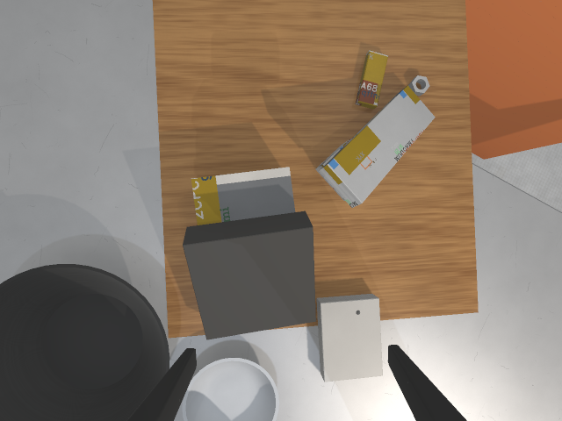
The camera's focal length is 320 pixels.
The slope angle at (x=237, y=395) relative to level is 0°.
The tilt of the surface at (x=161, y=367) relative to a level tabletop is 57°.
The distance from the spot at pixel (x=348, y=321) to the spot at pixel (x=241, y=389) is 12 centimetres.
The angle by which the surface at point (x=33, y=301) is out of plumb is 36°.
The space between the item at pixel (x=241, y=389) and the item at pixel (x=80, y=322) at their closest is 3 centimetres.
